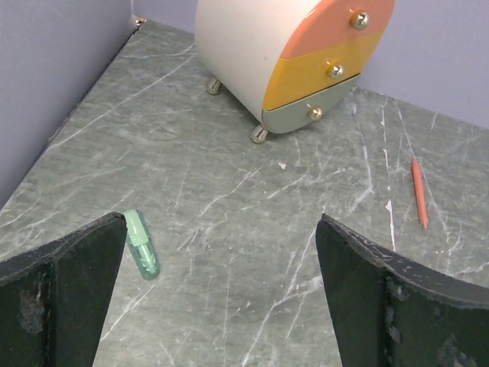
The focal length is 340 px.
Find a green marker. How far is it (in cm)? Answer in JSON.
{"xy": [141, 244], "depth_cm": 40.0}
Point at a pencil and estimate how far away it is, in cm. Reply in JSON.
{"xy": [418, 193], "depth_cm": 54.9}
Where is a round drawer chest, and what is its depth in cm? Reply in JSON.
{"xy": [279, 51], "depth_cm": 38.9}
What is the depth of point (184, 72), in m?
0.612
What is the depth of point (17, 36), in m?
0.377
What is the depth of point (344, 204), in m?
0.513
